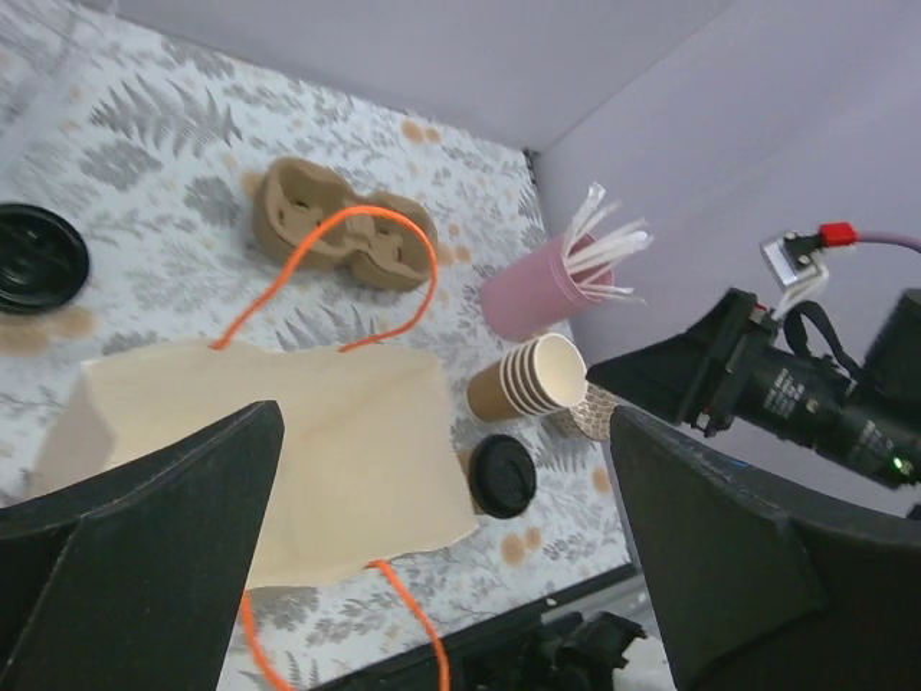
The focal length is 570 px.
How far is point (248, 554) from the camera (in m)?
0.128
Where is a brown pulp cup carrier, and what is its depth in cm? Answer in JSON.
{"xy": [302, 193], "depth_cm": 61.7}
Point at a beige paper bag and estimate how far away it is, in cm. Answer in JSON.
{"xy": [360, 403], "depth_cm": 34.1}
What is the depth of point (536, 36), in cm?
77.1
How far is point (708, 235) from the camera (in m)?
0.800
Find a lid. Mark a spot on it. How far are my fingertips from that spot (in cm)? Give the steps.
Where the fingertips would meet: at (444, 419), depth: about 14.9 cm
Lid: at (43, 252), depth: about 47.0 cm
Ahead = object depth - fingertip depth = 47.0 - 14.9 = 32.1 cm
Right of the fingertips: about -34.0 cm
Down from the fingertips: about -10.1 cm
Straight-line distance = sqrt(ahead^2 + right^2 + down^2) = sqrt(32.1^2 + (-34.0)^2 + (-10.1)^2) = 47.8 cm
